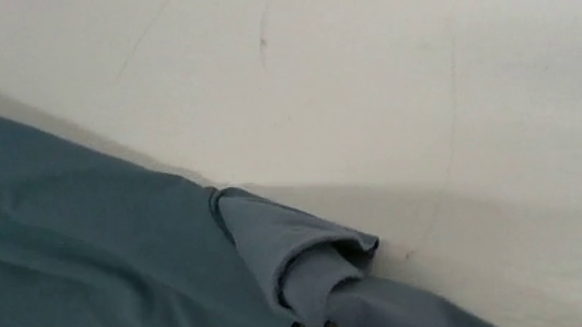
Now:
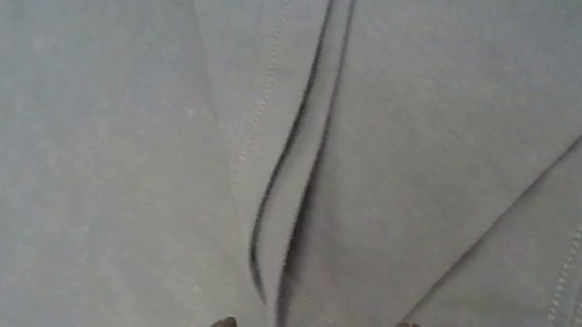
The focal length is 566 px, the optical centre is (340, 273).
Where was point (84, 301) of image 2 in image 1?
out of view
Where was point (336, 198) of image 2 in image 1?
out of view
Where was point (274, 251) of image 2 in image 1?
out of view
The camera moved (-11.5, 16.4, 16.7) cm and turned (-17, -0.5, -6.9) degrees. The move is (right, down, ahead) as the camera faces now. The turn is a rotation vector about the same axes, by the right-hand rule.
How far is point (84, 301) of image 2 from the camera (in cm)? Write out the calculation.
Match in image 1: out of view, so can't triangulate
Depth by eye ≈ 24.2 cm
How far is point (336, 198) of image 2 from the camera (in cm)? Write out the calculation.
Match in image 1: out of view, so can't triangulate
Depth by eye ≈ 19.1 cm
